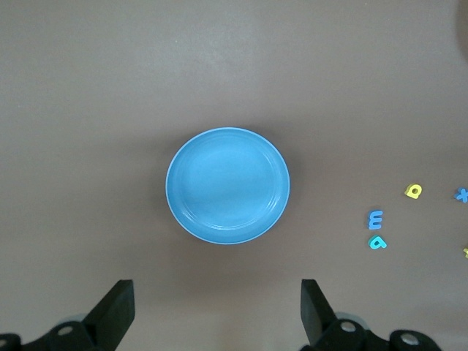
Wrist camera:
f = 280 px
tool tip to the blue plate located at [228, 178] along axis (cm) = 30.8
wrist frame vert delta from the gripper axis to the blue plate (cm; count up as positive) = 3.5
